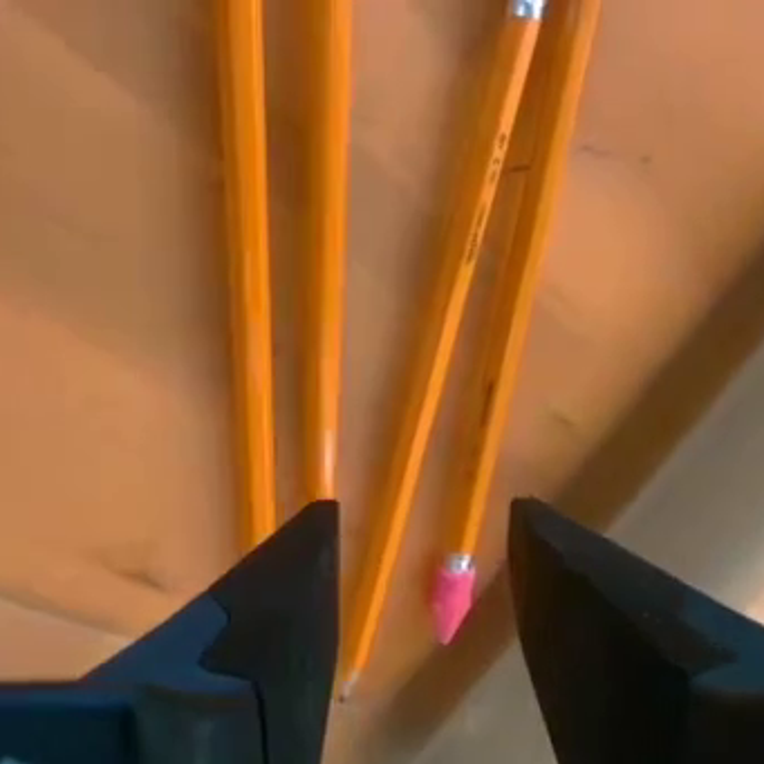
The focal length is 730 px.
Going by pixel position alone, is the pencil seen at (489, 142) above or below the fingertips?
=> The pencil seen at (489, 142) appears above the fingertips in the picture.
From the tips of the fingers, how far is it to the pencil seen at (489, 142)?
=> Something like 0.084 m.
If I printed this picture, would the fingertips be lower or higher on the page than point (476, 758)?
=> The fingertips are higher in the picture.
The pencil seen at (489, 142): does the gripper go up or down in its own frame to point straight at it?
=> Shift up.
